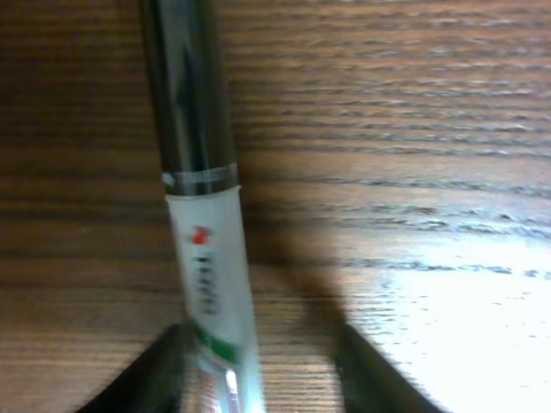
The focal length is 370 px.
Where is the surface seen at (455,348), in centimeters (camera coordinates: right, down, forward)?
(4.7, 3.7, 9.9)

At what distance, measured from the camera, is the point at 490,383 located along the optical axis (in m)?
0.102

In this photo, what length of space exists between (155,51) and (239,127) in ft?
0.076

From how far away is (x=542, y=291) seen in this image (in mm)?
94

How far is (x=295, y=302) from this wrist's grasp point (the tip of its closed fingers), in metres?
0.013

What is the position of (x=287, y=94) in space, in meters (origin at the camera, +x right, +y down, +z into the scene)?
(0.003, -0.025, 0.082)

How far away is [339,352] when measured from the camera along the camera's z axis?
0.088m

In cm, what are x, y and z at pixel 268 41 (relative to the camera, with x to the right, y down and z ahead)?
(-0.2, -3.5, 7.8)

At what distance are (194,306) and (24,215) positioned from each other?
49 millimetres

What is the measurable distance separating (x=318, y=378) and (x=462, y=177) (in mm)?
64

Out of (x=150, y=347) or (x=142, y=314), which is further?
(x=142, y=314)

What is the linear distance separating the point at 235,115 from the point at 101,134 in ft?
0.103

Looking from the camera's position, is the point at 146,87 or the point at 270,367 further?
the point at 270,367

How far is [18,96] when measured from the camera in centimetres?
8.2

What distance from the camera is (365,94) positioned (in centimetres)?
8.2

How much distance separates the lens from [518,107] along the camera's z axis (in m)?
0.082

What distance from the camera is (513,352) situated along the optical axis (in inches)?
3.92

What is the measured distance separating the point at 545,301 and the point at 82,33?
4.97 inches

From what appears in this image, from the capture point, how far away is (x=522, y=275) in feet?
0.305

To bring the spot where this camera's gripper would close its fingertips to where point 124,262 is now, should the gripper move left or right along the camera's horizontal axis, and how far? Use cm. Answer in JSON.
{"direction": "left", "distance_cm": 3.5}

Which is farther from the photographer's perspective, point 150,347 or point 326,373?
point 326,373

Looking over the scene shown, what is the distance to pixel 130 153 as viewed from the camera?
8.5 cm

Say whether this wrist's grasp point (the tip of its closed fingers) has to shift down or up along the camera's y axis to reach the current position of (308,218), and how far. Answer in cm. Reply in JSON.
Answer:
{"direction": "up", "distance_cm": 3.2}

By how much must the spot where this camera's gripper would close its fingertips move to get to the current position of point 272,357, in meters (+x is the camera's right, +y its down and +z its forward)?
(0.003, 0.006, 0.006)
